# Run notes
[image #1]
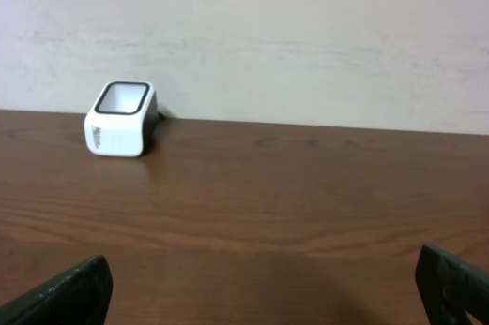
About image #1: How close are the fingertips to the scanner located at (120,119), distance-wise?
The scanner located at (120,119) is 41.7 cm away.
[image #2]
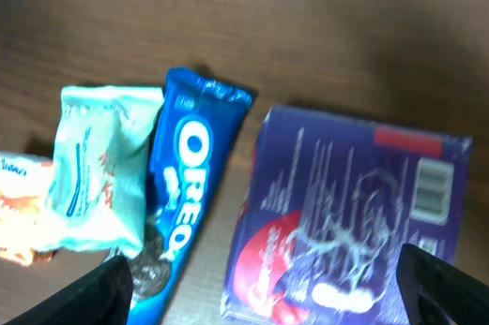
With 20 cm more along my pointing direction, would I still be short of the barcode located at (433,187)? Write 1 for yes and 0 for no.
0
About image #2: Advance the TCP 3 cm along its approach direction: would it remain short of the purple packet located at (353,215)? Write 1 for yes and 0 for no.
1
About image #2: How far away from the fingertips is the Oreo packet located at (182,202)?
11.8 cm.
